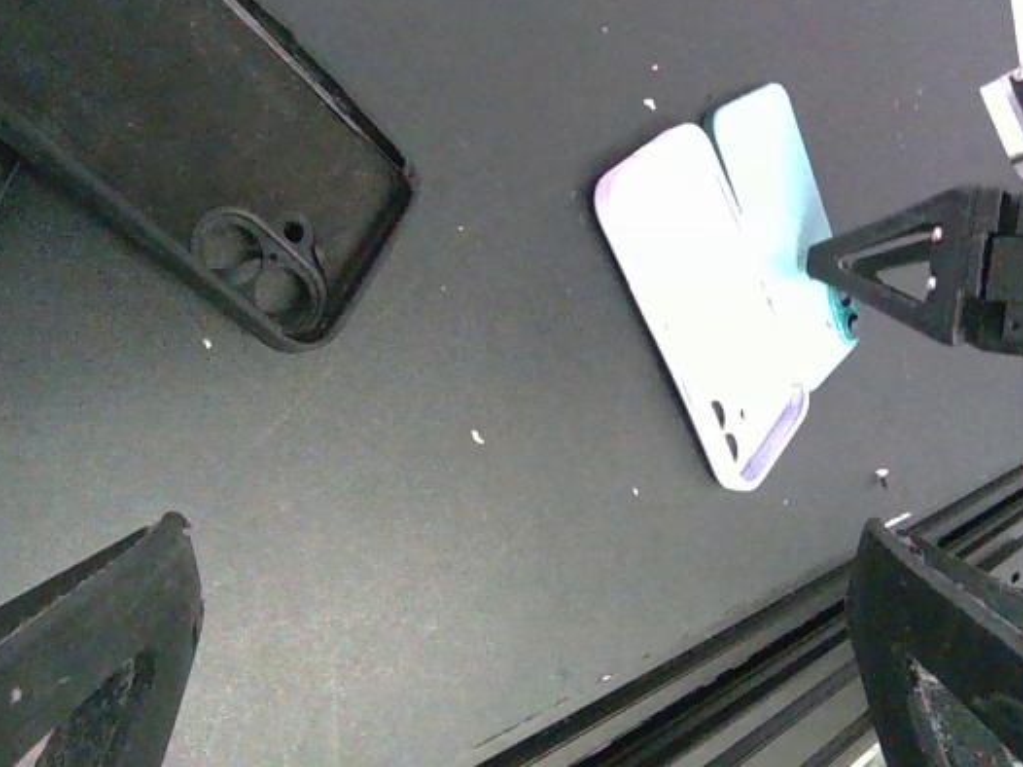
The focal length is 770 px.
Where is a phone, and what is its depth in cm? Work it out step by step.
Position in the image: (666, 211)
Edge pixels: (641, 148), (775, 461)
Apparent size = √((775 - 641)² + (461 - 148)²) = 340 px
Real size ≈ 15.5 cm
Depth = focal length · real size / apparent size = 770 · 15.5 / 340 = 35.1 cm
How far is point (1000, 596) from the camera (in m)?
0.07
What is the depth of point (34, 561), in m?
0.17
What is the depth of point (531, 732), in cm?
25.8
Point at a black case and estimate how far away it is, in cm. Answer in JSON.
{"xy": [57, 6], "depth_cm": 17.8}
